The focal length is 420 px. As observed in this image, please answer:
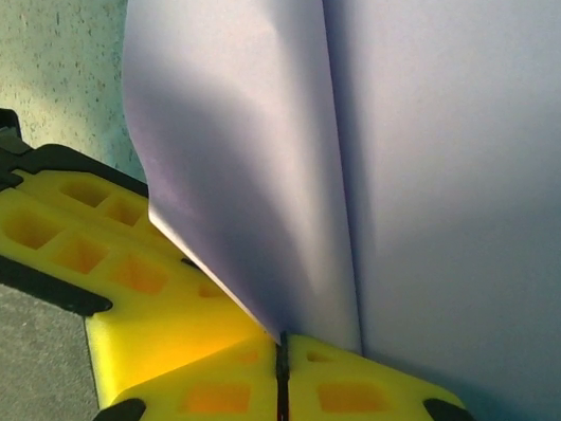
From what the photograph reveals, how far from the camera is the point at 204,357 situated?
3.07 inches

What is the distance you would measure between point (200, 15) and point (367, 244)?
54mm

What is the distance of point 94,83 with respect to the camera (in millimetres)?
164

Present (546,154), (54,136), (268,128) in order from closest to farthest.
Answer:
(546,154) → (268,128) → (54,136)

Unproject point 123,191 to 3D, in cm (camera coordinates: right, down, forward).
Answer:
(-4.1, -0.5, 10.6)

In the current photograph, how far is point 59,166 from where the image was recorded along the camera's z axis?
0.338 feet

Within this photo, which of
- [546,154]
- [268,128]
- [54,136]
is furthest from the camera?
[54,136]

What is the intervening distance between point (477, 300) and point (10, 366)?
83mm

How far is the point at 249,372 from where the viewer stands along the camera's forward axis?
0.236 feet

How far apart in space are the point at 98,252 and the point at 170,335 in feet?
0.078

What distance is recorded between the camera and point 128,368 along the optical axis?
7.6cm

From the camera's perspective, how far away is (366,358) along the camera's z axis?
8.4 centimetres

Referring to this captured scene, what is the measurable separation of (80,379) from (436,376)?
6.4 centimetres

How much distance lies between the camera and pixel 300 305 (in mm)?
85

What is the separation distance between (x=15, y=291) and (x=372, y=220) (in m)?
0.063

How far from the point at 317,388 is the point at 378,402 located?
10mm

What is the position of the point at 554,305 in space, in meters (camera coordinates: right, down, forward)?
(0.039, 0.013, 0.058)

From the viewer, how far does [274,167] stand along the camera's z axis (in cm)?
7.9

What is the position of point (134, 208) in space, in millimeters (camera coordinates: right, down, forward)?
(-37, 0, 104)

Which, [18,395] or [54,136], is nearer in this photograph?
[18,395]

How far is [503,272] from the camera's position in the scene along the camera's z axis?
6.3cm

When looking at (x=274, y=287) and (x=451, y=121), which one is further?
(x=274, y=287)
